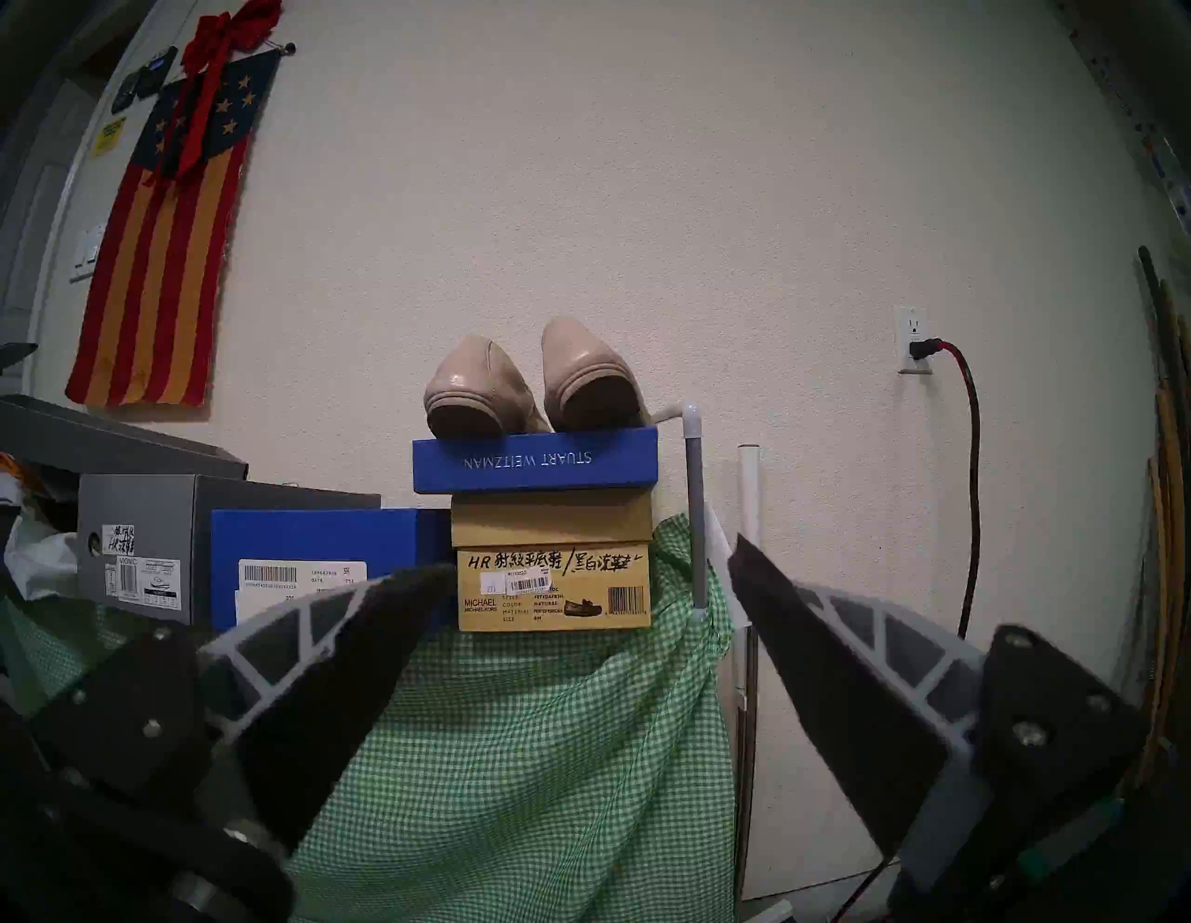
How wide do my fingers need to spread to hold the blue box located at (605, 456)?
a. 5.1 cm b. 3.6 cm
b
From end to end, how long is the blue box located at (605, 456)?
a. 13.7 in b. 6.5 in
b
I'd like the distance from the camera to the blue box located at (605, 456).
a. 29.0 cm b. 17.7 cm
a
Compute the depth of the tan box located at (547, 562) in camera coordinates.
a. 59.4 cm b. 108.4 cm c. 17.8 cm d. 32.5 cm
d
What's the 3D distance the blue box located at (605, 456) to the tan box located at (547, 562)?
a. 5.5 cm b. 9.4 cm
b
